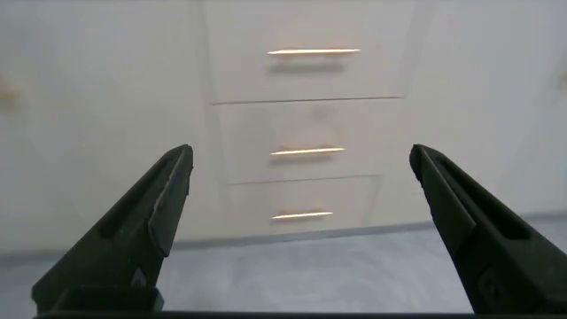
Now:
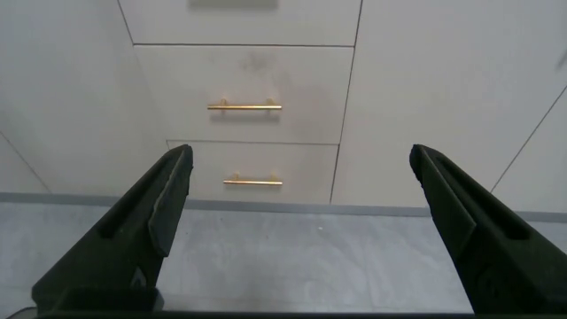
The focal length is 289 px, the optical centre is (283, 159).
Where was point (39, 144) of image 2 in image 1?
[90, 203]
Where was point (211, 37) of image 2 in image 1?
[288, 97]
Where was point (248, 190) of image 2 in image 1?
[291, 224]
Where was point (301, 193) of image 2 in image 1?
[339, 220]
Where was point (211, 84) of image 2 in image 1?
[279, 134]
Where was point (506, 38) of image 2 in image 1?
[507, 86]
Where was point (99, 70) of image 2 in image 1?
[177, 129]
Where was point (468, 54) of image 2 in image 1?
[481, 98]
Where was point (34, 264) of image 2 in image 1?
out of view
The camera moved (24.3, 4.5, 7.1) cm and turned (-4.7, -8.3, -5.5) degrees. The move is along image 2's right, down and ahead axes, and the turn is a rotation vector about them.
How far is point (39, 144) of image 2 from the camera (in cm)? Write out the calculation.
In image 1: (90, 203)
Lens distortion: small
Without the rotation = (90, 203) rotated by (4.7, 8.3, 5.5) degrees = (145, 161)
Disparity in x = 145 - 39 = 106 px
Pixels from centre = 145 - 283 = -138 px
Depth = (focal length × move right - pixels from centre × move ahead) / disparity = (289 × 24.3 - (-138) × 7.1) / 106 = (7022.7 - (-979.8)) / 106 = 8002.5 / 106 = 75.5 cm
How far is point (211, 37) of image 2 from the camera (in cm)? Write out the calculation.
In image 1: (288, 97)
Lens distortion: small
Without the rotation = (288, 97) rotated by (4.7, 8.3, 5.5) degrees = (338, 73)
Disparity in x = 338 - 211 = 127 px
Pixels from centre = 338 - 283 = 55 px
Depth = (focal length × move right - pixels from centre × move ahead) / disparity = (289 × 24.3 - 55 × 7.1) / 127 = (7022.7 - 390.5) / 127 = 6632.2 / 127 = 52.2 cm
